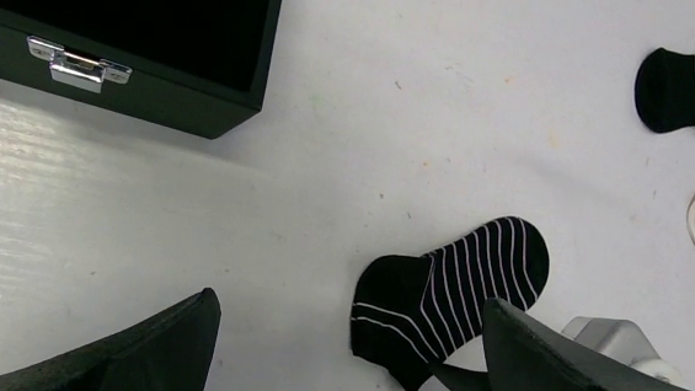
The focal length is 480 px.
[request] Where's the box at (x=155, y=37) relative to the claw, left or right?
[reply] Looks like left.
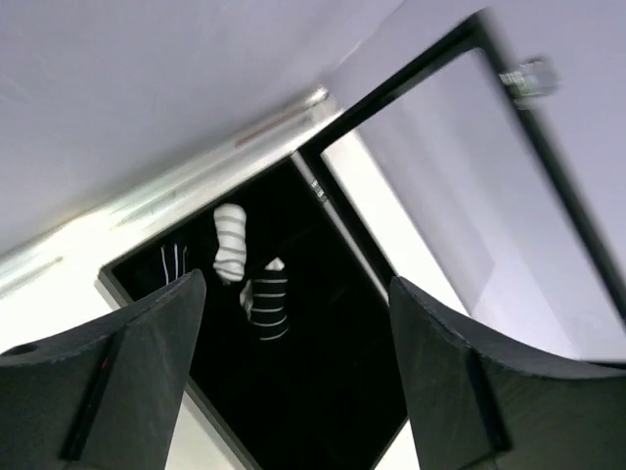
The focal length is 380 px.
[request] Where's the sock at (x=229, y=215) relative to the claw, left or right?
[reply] Looks like left.
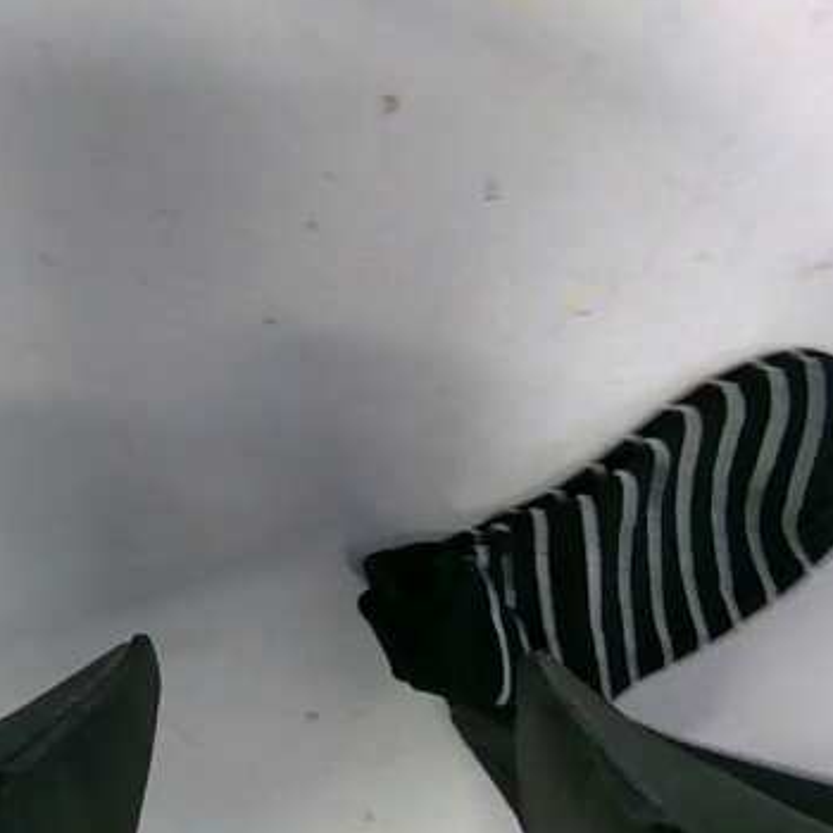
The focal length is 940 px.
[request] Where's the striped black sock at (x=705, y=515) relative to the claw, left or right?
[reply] Looks like right.
